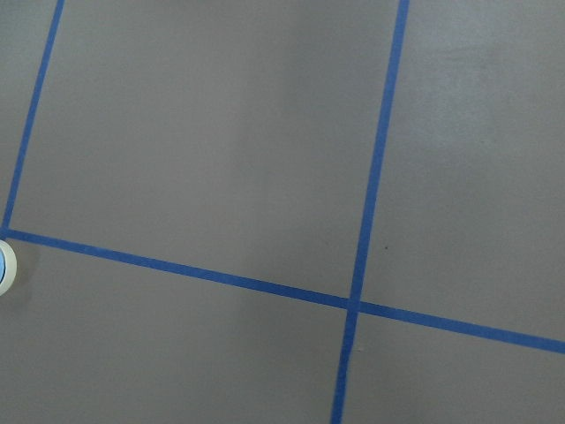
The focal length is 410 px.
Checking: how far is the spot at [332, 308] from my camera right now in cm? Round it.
About 38 cm.
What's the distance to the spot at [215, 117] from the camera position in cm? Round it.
About 42 cm.
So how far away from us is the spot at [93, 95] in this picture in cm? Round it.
About 45 cm.
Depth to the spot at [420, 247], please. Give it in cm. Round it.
About 37 cm.
